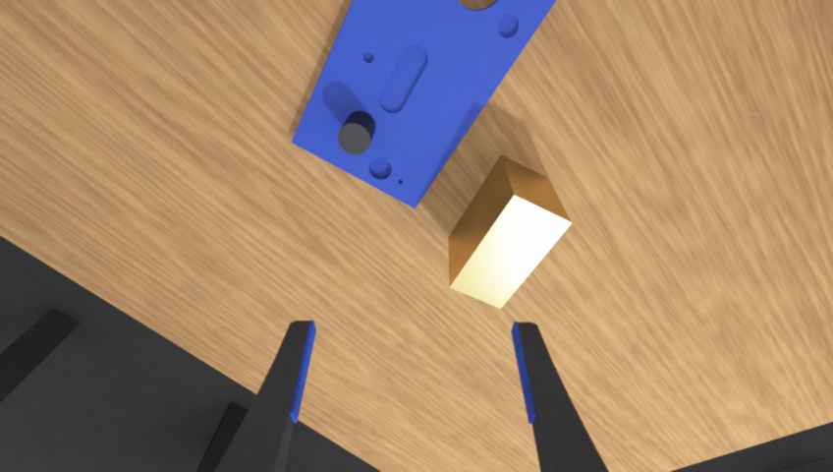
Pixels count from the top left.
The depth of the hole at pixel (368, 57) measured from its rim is 0.003 m.
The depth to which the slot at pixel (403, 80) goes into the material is 0.003 m.
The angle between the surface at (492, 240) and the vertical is 90 deg.
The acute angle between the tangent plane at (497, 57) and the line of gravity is 90 deg.
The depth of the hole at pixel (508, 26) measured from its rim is 0.003 m.
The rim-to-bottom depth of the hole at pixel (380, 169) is 0.006 m.
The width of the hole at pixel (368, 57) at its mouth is 0.007 m.
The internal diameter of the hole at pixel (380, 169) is 0.019 m.
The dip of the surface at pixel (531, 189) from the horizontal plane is 90 deg.
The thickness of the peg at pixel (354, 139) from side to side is 0.024 m.
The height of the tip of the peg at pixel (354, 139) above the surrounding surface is 0.030 m.
